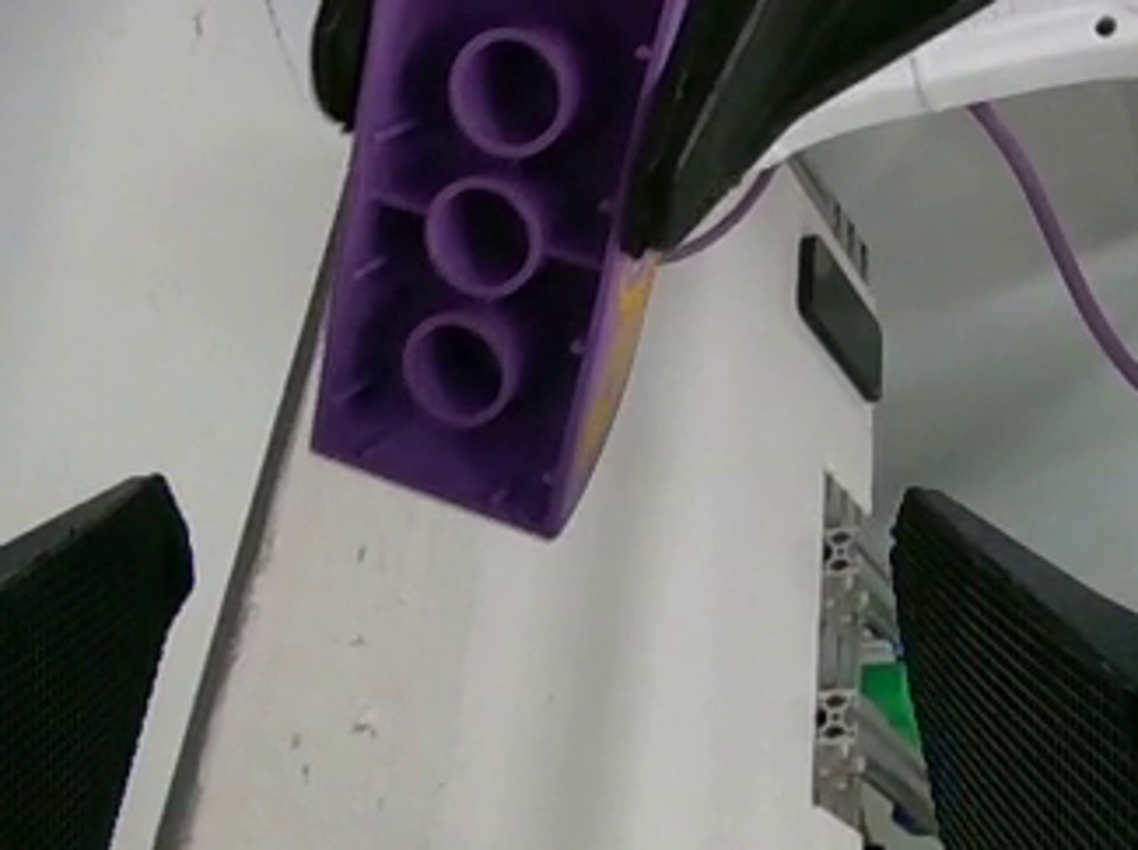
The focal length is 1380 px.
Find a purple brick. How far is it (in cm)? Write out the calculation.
Pixel: (491, 299)
Endpoints: (348, 203), (615, 240)
Span in pixels = √((615 - 348)² + (240 - 203)²) = 270 px
Physical span ≈ 2.9 cm
Depth = focal length · physical span / span in pixels = 1380 · 2.9 / 270 = 14.8 cm
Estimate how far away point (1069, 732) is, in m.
0.094
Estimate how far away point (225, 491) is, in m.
0.480
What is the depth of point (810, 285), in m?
1.021
